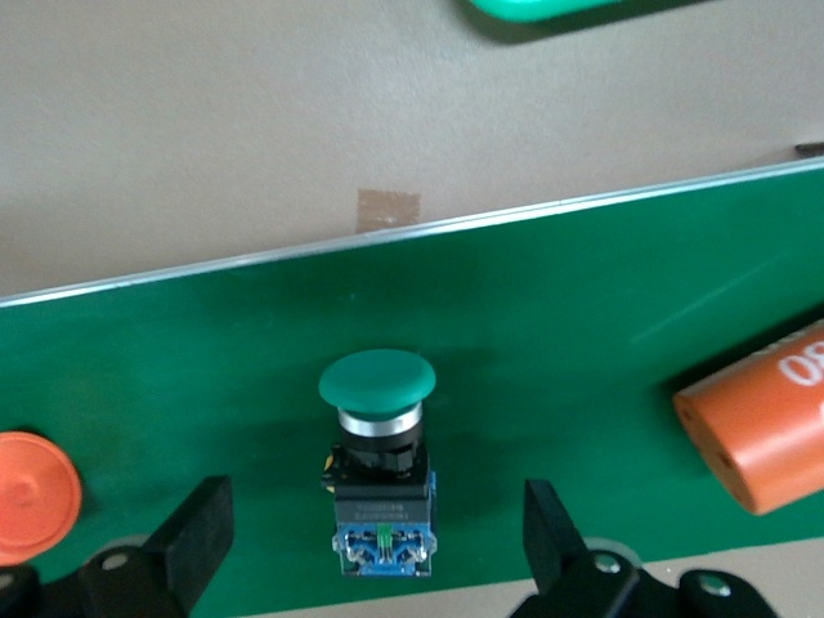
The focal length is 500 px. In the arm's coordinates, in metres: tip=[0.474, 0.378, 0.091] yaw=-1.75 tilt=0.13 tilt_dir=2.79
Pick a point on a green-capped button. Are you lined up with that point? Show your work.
Green-capped button: at (374, 383)
Going straight down, the gripper lands at: (382, 492)
Gap right in the picture ≈ -0.003 m
Gap up in the picture ≈ 0.034 m
Picture right, in the arm's axes = (cos(yaw), sin(yaw)) = (cos(-1.75), sin(-1.75)) = (-0.178, -0.984)
Picture up, in the arm's axes = (-sin(yaw), cos(yaw)) = (0.984, -0.178)
Move = gap right · picture right + gap up · picture up = -0.003 · (-0.178, -0.984) + 0.034 · (0.984, -0.178) = (0.034, -0.003) m
Goal = tip + move = (0.474, 0.378) + (0.034, -0.003) = (0.508, 0.375) m
Distance to move = √(0.034² + (-0.003)²) = 0.034 m
Lined up (within 0.02 m)? 0.034 ≥ 0.02, so no
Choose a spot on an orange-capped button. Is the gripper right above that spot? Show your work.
Orange-capped button: at (41, 492)
Going straight down, the gripper lands at: (382, 492)
Gap right in the picture ≈ -0.133 m
Gap up in the picture ≈ -0.014 m
Picture right, in the arm's axes = (cos(yaw), sin(yaw)) = (cos(-1.75), sin(-1.75)) = (-0.178, -0.984)
Picture up, in the arm's axes = (-sin(yaw), cos(yaw)) = (0.984, -0.178)
Move = gap right · picture right + gap up · picture up = -0.133 · (-0.178, -0.984) + (-0.014) · (0.984, -0.178) = (0.010, 0.133) m
Goal = tip + move = (0.474, 0.378) + (0.010, 0.133) = (0.484, 0.511) m
Distance to move = √(0.010² + 0.133²) = 0.133 m
Lined up (within 0.02 m)? 0.133 ≥ 0.02, so no
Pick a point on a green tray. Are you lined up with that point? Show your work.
Green tray: at (561, 316)
Going straight down, the gripper lands at: (382, 492)
Gap right in the picture ≈ 0.063 m
Gap up in the picture ≈ 0.052 m
Picture right, in the arm's axes = (cos(yaw), sin(yaw)) = (cos(-1.75), sin(-1.75)) = (-0.178, -0.984)
Picture up, in the arm's axes = (-sin(yaw), cos(yaw)) = (0.984, -0.178)
Move = gap right · picture right + gap up · picture up = 0.063 · (-0.178, -0.984) + 0.052 · (0.984, -0.178) = (0.040, -0.071) m
Goal = tip + move = (0.474, 0.378) + (0.040, -0.071) = (0.514, 0.307) m
Distance to move = √(0.040² + (-0.071)²) = 0.081 m
Lined up (within 0.02 m)? 0.081 ≥ 0.02, so no
